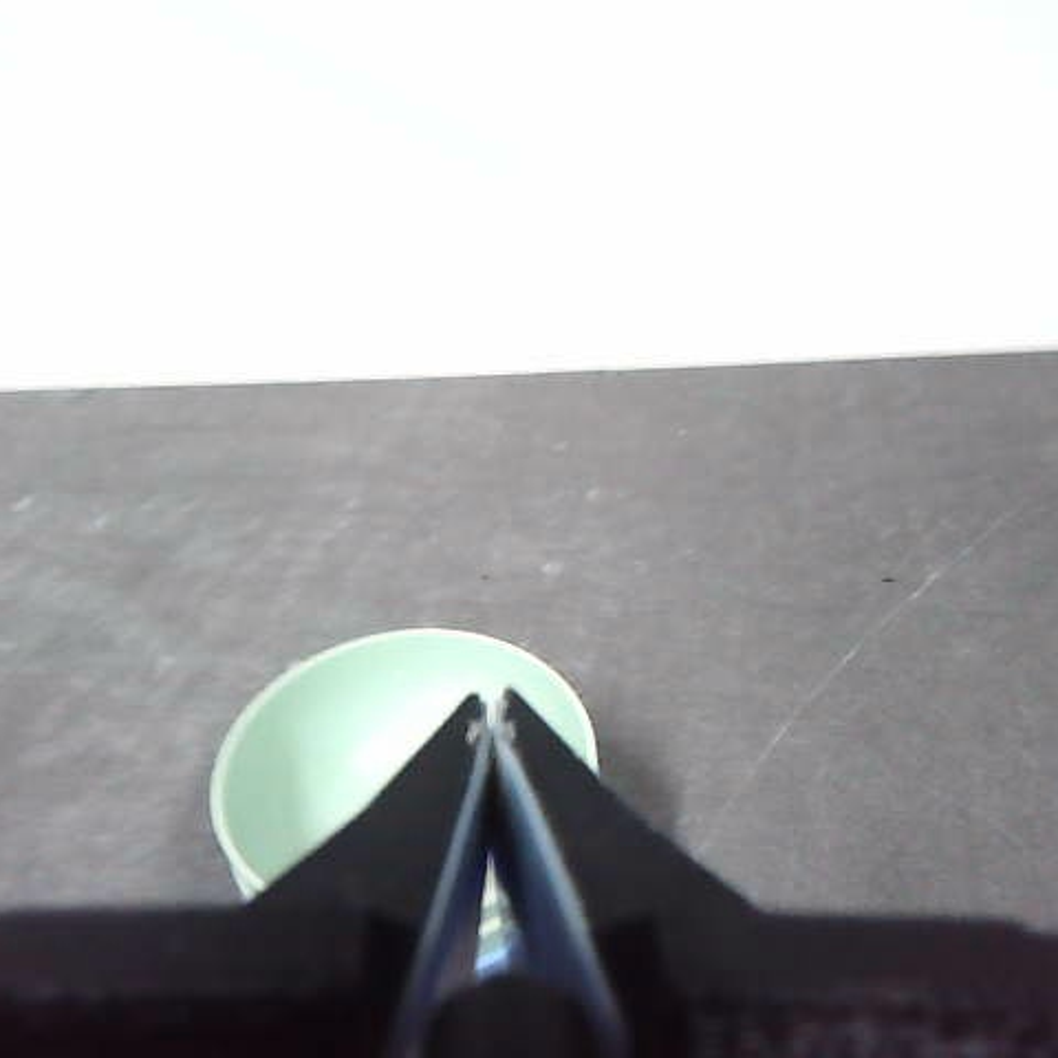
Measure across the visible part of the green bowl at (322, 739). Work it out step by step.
Physical size ≈ 14.2 cm
Opposite edges: (210, 801), (555, 674)
Size in pixels = √((555 - 210)² + (801 - 674)²) = 368 px
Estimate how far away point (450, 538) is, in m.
0.625
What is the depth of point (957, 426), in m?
0.661
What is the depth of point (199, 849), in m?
0.437
